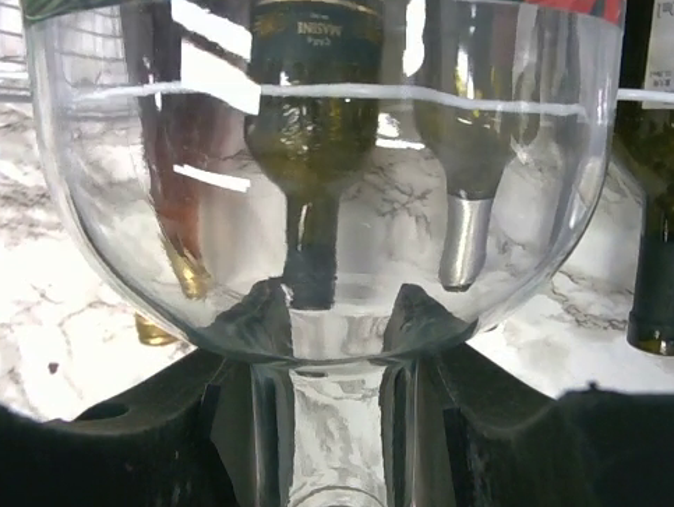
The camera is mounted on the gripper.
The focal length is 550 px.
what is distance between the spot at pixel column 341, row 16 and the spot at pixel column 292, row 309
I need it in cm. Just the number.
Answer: 4.1
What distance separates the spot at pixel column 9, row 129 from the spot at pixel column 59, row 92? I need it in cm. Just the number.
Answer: 34.5
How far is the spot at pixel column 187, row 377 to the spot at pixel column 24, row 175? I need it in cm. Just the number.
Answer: 34.5
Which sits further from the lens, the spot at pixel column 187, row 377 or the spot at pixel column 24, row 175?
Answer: spot at pixel column 24, row 175
